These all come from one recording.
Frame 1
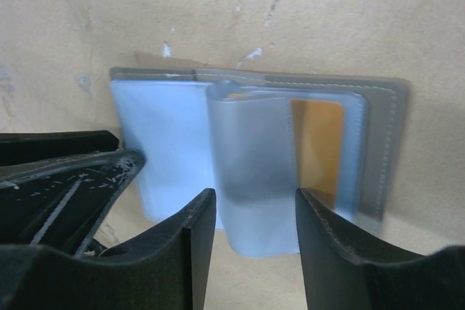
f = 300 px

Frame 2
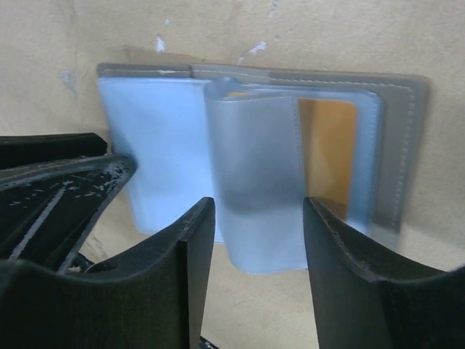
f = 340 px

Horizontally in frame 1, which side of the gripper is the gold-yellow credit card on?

right

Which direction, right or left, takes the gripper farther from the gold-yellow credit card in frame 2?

left

